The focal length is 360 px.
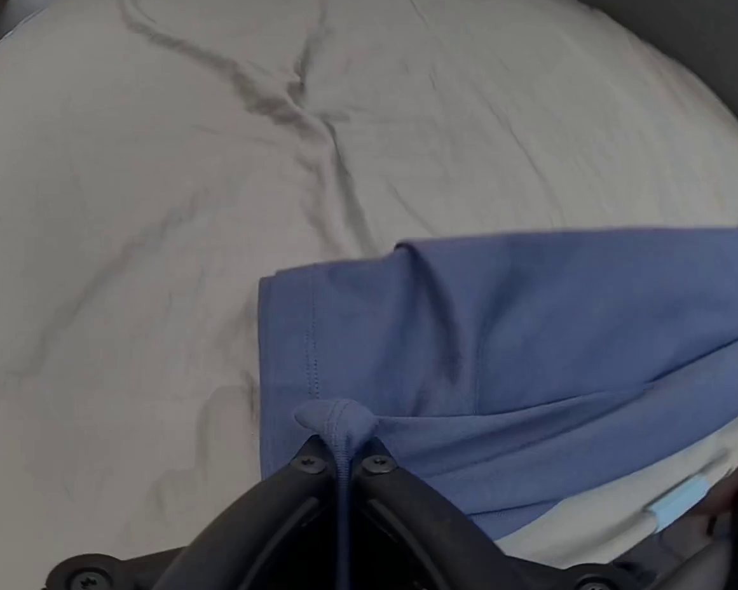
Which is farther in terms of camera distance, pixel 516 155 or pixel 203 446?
pixel 516 155

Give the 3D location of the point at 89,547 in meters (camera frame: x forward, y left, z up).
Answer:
(0.101, 0.121, -0.115)

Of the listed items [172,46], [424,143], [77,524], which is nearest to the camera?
[77,524]

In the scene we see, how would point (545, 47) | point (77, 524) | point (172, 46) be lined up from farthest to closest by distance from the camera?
1. point (545, 47)
2. point (172, 46)
3. point (77, 524)

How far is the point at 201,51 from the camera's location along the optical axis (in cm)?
31.0

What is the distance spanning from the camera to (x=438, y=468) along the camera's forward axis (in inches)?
5.51

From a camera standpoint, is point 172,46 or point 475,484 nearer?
point 475,484

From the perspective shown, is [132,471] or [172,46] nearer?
[132,471]

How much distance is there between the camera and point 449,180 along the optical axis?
23.2 cm

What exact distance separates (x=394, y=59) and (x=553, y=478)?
15.04 inches

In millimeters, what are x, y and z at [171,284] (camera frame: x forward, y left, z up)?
(171, 103, 5)

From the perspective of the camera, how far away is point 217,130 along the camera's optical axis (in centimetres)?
23.6

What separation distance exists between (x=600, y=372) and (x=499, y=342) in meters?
0.068

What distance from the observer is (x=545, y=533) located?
0.137m

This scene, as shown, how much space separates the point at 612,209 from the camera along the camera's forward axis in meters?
0.244

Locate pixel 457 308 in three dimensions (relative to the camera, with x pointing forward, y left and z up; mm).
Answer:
(165, -41, -6)

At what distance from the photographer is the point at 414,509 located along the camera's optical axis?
69 mm

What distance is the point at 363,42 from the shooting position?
0.343m

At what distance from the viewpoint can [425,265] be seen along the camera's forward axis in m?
0.174

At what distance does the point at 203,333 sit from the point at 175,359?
0.018 metres

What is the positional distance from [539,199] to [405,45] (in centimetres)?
25.9

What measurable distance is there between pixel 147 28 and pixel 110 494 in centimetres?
56.5

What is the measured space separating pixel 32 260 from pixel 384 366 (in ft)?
0.750
